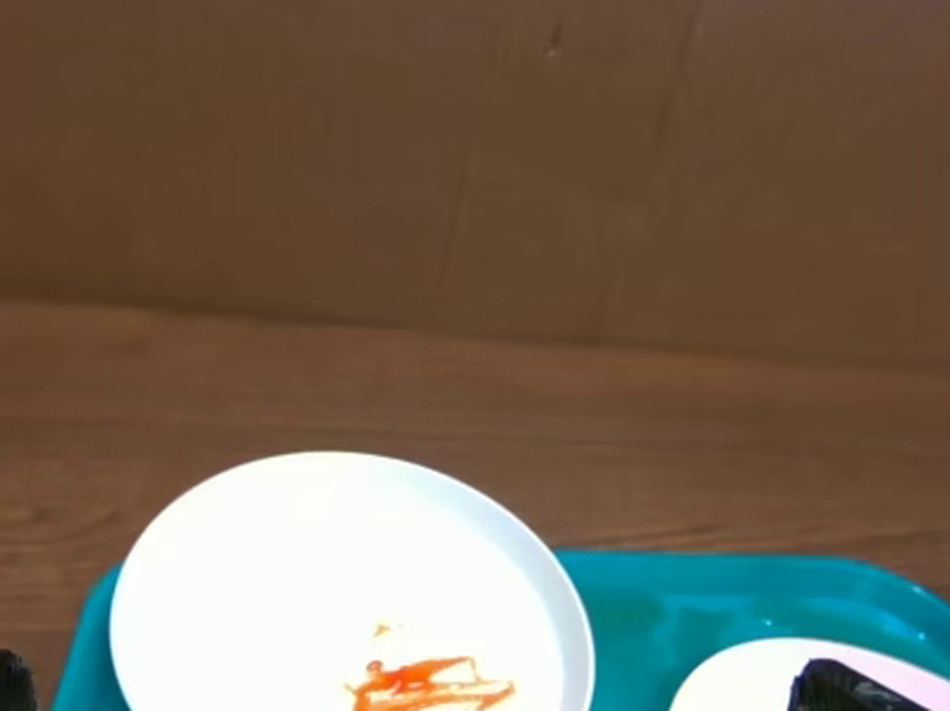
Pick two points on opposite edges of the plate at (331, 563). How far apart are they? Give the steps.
Real size ≈ 18.0 cm
Edges: (111, 648), (592, 648)
Apparent size = 592 − 111 = 481 px
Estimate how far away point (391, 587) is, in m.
0.346
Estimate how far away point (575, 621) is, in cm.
31.7
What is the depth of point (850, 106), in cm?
59.1
